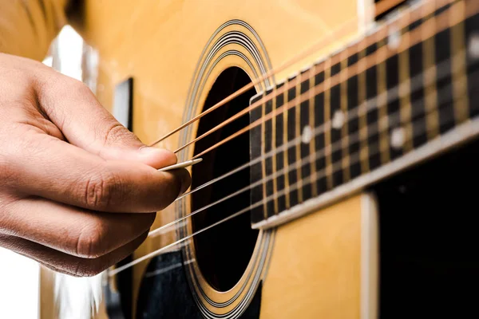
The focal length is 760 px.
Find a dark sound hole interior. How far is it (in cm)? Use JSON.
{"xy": [225, 158], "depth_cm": 37.1}
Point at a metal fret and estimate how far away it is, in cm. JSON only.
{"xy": [404, 97], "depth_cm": 25.0}
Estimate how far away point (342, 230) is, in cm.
27.8
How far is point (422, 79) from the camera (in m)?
0.245
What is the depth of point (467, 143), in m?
0.237
